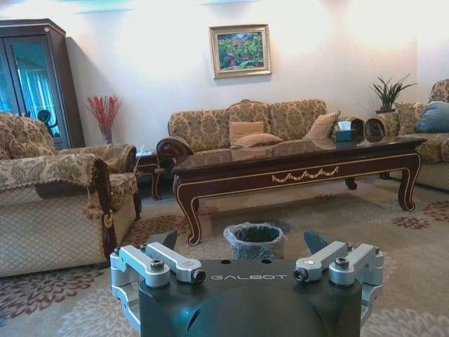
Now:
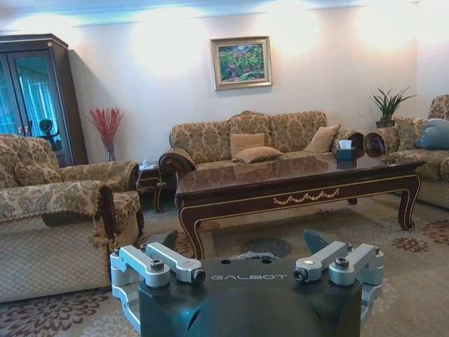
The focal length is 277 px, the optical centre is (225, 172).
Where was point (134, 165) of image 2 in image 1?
[131, 147]
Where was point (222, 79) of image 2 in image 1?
[221, 68]
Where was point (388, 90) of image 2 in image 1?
[388, 79]
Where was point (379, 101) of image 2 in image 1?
[379, 90]
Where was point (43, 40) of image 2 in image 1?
[40, 25]
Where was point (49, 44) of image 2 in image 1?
[46, 29]
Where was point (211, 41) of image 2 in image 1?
[210, 28]
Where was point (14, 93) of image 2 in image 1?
[11, 79]
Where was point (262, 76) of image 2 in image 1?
[262, 64]
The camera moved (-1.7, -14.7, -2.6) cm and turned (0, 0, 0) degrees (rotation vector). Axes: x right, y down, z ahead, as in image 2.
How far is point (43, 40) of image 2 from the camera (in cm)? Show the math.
In image 1: (40, 25)
Lens distortion: small
With the camera's turn undone = (40, 25) rotated by (0, 0, 0) degrees = (40, 25)
Disparity in y = 25 − 40 = -15 px
Pixels from centre = 25 − 172 = -147 px
Depth = (focal length × move down − pixels from centre × move ahead) / disparity = (277 × (-14.7) − (-147) × (-2.6)) / (-15) = (-4071.9 − 382.2) / (-15) = -4454.1 / (-15) = 296.9 cm
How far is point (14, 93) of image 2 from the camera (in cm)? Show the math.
In image 1: (11, 79)
Lens distortion: small
With the camera's turn undone = (11, 79) rotated by (0, 0, 0) degrees = (11, 79)
Disparity in y = 79 − 93 = -14 px
Pixels from centre = 79 − 172 = -93 px
Depth = (focal length × move down − pixels from centre × move ahead) / disparity = (277 × (-14.7) − (-93) × (-2.6)) / (-14) = (-4071.9 − 241.8) / (-14) = -4313.7 / (-14) = 308.1 cm
